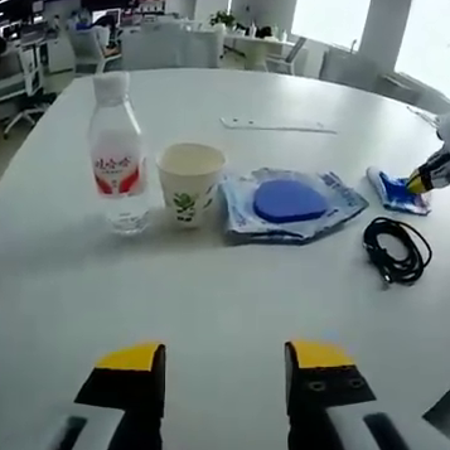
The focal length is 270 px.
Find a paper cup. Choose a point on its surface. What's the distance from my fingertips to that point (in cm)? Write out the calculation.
Where the fingertips would meet: at (221, 331), depth ≈ 12.4 cm
Paper cup: at (180, 160), depth ≈ 29.7 cm
Forward = object depth - fingertip depth = 29.7 - 12.4 = 17.3 cm
Right of the fingertips ≈ -5.0 cm
Down from the fingertips ≈ -12.9 cm
Total distance = sqrt(forward^2 + right^2 + down^2) = sqrt(17.3^2 + (-5.0)^2 + (-12.9)^2) = 22.2 cm
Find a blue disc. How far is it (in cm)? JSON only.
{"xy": [284, 202], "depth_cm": 34.9}
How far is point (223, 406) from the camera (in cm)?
17.8
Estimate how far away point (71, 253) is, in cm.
26.3
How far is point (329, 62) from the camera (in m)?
1.855
